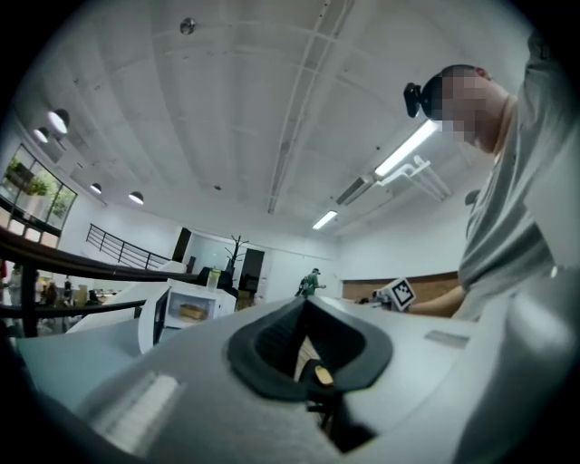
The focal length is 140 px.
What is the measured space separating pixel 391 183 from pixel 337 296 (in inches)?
173.68

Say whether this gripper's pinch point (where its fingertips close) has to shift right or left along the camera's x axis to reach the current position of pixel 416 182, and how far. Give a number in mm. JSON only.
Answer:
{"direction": "right", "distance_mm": 2033}

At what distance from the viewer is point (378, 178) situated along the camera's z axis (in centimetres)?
211.7

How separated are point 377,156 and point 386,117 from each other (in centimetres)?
82.1

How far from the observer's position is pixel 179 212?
13.549 ft

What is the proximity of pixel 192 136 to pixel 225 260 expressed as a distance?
4.506 meters

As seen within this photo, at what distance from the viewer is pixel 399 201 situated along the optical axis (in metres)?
3.012

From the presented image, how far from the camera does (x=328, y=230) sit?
542.8 cm

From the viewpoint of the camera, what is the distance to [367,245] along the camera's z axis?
4.075 m

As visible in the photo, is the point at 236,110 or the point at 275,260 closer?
the point at 236,110

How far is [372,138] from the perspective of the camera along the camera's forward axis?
202.3 cm

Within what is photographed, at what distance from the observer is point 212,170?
3.632 metres

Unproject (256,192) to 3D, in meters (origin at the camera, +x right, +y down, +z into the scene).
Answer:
(-1.355, -1.204, 4.460)

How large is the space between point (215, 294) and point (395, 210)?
4.189 metres

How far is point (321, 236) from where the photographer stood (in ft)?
17.922

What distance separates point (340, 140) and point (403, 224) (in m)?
2.525

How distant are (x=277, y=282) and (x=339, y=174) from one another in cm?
389.2

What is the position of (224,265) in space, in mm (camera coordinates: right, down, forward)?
(-2966, 1555, 5106)

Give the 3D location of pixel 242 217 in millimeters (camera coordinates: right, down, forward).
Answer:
(-1993, -403, 4799)

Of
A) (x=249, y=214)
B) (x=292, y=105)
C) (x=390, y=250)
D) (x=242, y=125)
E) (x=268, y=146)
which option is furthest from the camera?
(x=249, y=214)

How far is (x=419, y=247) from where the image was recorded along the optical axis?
2.432 m

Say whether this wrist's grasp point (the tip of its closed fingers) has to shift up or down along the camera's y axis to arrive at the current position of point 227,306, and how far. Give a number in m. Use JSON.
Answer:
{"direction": "down", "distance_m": 0.491}

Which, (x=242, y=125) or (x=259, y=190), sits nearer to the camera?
(x=242, y=125)

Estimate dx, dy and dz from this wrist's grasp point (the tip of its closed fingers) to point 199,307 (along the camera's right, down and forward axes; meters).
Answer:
(-0.692, 0.509, 0.656)

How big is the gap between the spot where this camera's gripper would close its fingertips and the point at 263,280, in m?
5.897

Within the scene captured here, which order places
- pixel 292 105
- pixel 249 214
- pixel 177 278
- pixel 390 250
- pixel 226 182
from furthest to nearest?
1. pixel 249 214
2. pixel 226 182
3. pixel 390 250
4. pixel 292 105
5. pixel 177 278

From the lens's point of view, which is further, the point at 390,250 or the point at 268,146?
the point at 390,250
